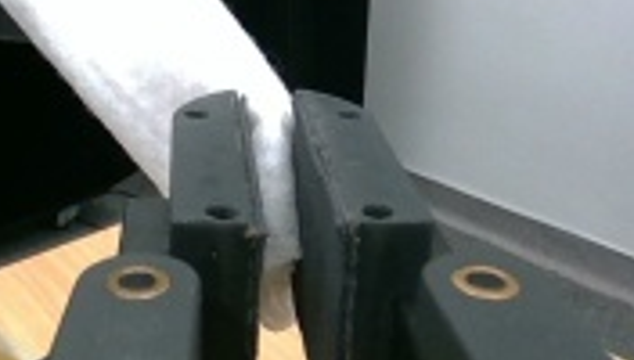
| point (376, 196) vs point (30, 239) closest | point (376, 196) |
| depth at point (235, 225) (cm) | 7.7 |
| range to point (560, 124) (cm) | 171.3 |
| measured distance point (560, 124) to point (376, 196) (cm) | 170.5 |
| point (336, 217) z-depth (cm) | 8.2 |
| point (84, 52) distance from viewpoint (cm) | 11.1 |
